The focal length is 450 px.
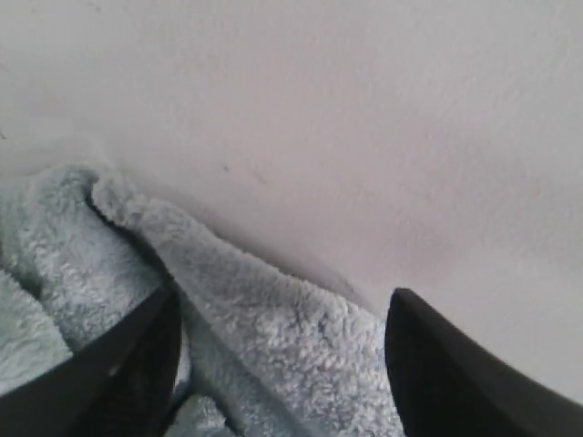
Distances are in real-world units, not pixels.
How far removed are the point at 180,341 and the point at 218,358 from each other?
0.142ft

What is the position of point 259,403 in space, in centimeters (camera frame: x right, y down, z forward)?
(-1.0, 6.6, 14.5)

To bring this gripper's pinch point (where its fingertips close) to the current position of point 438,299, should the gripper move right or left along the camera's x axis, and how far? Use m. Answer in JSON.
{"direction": "right", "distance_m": 0.044}

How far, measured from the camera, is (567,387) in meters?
0.131

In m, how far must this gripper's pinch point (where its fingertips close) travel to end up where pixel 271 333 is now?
0.011

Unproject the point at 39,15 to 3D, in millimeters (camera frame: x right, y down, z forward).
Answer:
(-73, -54, 132)

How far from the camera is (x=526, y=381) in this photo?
0.077 metres

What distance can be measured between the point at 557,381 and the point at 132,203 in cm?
13.6

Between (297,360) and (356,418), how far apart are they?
2.3 centimetres

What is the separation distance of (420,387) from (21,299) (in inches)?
4.98

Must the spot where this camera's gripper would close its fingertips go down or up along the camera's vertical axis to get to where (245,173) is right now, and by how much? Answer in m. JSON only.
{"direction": "up", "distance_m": 0.040}

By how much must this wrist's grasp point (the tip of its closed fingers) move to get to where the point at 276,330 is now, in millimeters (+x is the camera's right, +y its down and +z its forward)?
(-3, 5, 7)

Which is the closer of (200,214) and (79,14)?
(79,14)

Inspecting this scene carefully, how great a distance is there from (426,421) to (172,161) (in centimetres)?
10.0

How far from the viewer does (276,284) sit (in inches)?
5.04

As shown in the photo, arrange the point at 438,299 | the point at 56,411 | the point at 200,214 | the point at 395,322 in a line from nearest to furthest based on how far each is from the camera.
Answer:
the point at 56,411, the point at 395,322, the point at 438,299, the point at 200,214

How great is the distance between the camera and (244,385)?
0.148 metres

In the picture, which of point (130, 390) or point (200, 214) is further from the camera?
point (200, 214)

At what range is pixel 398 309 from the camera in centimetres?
10.8

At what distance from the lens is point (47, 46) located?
13.6 cm

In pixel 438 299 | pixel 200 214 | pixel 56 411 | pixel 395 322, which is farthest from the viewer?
pixel 200 214

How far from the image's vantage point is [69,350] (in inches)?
5.65

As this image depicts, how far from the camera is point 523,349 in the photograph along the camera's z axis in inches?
5.07

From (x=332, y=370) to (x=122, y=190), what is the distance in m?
0.083

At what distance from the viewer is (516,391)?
0.237ft

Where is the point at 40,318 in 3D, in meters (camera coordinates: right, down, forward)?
(-0.079, 0.038, 0.144)
